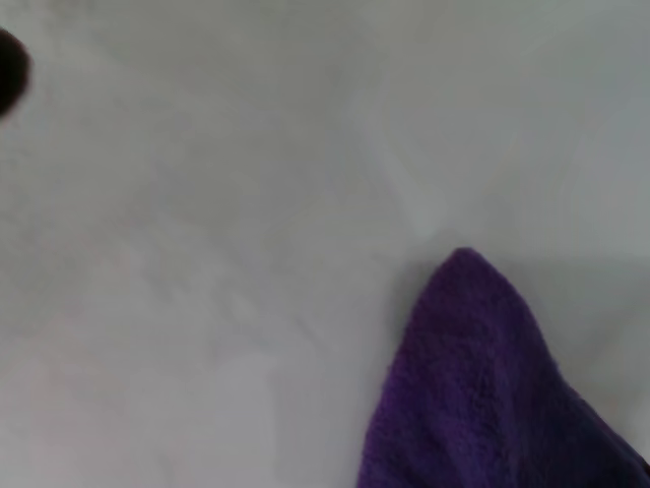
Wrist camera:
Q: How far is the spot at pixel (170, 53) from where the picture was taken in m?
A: 0.216 m.
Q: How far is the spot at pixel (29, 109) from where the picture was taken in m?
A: 0.205 m.
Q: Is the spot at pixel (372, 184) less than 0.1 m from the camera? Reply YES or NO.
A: NO.
